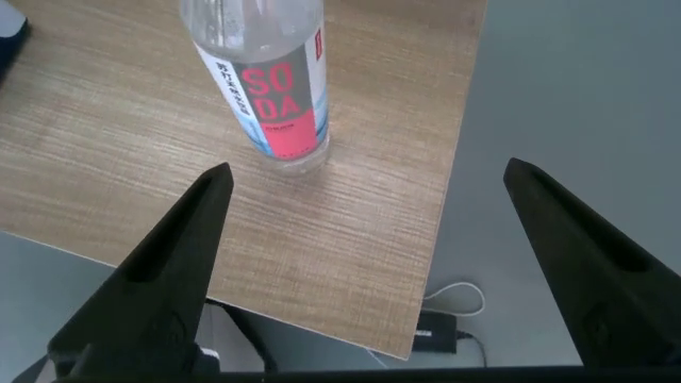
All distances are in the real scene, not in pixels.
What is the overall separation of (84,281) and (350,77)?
3.075ft

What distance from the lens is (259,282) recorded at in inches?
10.83

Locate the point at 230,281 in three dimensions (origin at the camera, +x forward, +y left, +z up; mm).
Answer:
(274, 86, -71)

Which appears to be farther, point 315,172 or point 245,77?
point 315,172

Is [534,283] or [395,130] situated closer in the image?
[395,130]

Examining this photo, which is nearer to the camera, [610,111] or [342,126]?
[342,126]

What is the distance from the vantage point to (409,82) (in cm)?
32.0

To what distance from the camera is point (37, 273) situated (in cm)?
89.4

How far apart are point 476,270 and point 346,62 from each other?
83.8 centimetres

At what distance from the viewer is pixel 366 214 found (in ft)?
0.955

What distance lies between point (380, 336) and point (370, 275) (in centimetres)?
4.6

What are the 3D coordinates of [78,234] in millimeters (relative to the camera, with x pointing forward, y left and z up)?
(276, 208, -34)

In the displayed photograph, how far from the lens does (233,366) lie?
28.77 inches

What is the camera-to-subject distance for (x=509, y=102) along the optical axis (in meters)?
1.115

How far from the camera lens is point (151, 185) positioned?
11.34 inches

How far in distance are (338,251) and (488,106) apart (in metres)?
1.004

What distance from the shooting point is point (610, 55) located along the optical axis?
1.203 metres

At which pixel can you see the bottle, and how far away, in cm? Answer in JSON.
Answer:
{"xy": [266, 86], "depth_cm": 15.2}
